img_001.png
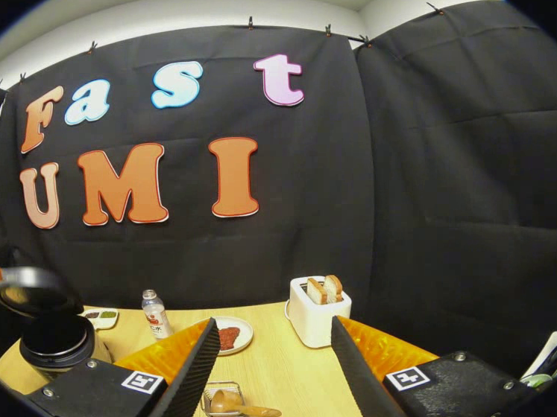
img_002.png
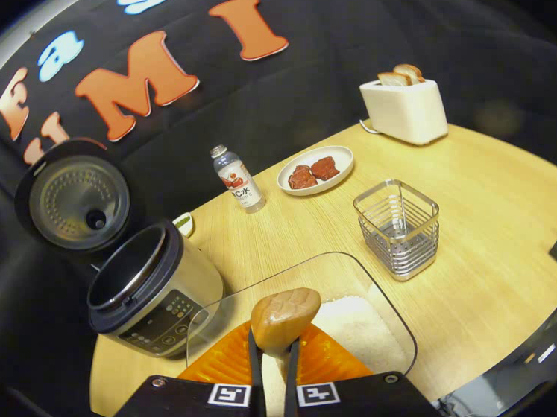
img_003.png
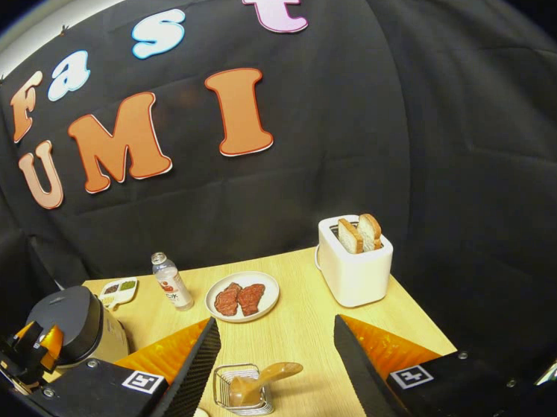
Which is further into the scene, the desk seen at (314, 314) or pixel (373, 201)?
pixel (373, 201)
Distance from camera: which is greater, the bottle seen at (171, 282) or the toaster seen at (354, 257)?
the bottle
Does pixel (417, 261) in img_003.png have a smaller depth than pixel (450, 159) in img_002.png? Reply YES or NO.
NO
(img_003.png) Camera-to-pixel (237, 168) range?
0.728 m
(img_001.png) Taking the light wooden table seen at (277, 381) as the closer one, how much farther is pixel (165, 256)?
0.377 m
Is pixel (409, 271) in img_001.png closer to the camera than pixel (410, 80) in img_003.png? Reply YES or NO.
NO
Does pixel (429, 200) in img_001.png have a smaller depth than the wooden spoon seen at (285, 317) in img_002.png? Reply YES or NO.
NO
